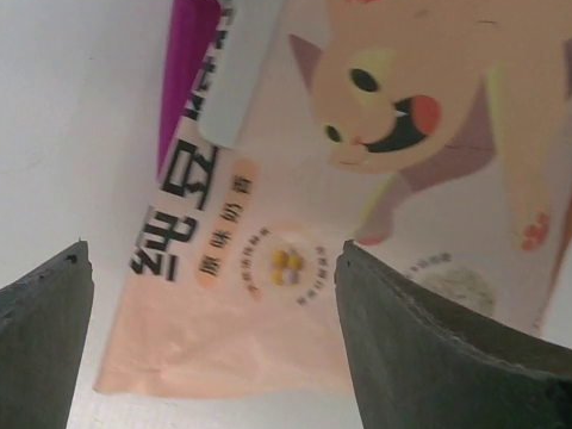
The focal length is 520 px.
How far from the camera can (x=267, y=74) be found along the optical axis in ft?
0.681

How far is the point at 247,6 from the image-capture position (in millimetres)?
197

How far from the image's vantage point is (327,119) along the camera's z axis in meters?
0.218

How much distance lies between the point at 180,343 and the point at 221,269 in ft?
0.115

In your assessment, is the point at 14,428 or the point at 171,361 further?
the point at 171,361

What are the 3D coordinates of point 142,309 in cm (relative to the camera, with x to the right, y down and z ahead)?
(-5.8, 3.8, 20.4)

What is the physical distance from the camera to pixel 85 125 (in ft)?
0.812

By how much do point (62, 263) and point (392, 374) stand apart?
75 millimetres

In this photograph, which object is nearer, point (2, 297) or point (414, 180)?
point (2, 297)

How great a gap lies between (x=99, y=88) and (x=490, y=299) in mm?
212

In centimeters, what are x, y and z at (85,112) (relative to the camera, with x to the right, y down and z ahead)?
(-10.1, -5.1, 24.7)

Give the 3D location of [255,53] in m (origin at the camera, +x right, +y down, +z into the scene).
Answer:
(-0.013, -0.065, 0.203)

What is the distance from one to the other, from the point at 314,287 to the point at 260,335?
32 millimetres

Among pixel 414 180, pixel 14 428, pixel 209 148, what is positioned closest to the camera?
pixel 14 428

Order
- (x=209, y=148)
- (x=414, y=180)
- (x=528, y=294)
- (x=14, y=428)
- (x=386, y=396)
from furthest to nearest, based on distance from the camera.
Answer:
(x=528, y=294) → (x=414, y=180) → (x=209, y=148) → (x=386, y=396) → (x=14, y=428)

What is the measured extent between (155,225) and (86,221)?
2.88 inches

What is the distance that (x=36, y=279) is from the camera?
0.349ft

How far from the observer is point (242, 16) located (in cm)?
19.8

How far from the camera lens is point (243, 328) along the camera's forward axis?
0.222m

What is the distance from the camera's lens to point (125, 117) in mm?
252

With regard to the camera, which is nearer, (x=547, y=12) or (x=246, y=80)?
(x=246, y=80)

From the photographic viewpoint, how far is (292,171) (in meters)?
0.219

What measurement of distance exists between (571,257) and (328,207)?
0.170 metres
